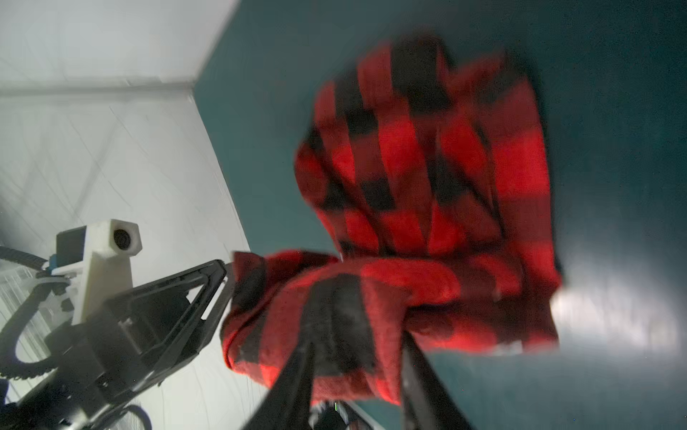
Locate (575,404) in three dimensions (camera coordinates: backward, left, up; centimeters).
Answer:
(-19.2, -18.1, -14.6)

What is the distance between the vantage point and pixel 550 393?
204 millimetres

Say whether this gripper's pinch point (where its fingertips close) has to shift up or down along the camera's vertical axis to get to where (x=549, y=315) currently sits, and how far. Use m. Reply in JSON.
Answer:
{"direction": "down", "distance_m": 0.024}

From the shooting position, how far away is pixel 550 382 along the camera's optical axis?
0.200 meters

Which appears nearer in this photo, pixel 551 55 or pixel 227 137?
pixel 551 55

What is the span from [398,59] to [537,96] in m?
0.109

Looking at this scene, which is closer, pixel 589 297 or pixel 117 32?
pixel 589 297

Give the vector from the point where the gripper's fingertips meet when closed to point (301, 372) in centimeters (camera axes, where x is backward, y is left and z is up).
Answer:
(1.5, 1.4, 0.0)

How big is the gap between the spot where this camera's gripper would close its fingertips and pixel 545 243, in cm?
16.1

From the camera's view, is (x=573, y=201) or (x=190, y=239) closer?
(x=573, y=201)

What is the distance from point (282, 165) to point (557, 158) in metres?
0.351

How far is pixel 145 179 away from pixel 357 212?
0.586m

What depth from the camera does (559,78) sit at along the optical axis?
0.473ft

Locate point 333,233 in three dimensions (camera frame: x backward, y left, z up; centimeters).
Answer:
(-29.4, 1.7, -2.8)

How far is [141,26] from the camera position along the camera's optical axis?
39.7 cm

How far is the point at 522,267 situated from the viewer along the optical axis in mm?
180

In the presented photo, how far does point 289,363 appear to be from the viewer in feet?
0.267

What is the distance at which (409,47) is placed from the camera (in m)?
0.199

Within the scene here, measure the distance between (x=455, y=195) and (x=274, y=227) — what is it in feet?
1.303

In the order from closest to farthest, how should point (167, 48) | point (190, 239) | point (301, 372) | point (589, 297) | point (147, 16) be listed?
1. point (301, 372)
2. point (589, 297)
3. point (147, 16)
4. point (167, 48)
5. point (190, 239)

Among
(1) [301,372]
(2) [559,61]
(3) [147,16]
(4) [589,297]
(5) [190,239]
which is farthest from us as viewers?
(5) [190,239]

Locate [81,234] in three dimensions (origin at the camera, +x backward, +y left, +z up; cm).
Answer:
(-20.6, 22.9, -2.1)

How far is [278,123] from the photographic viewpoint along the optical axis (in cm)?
37.8

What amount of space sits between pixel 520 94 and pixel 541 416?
0.844 ft

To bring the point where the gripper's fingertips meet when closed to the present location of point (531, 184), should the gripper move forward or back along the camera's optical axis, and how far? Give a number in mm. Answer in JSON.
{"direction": "forward", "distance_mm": 70}

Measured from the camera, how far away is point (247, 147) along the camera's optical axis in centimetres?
48.8

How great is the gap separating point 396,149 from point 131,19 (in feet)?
1.550
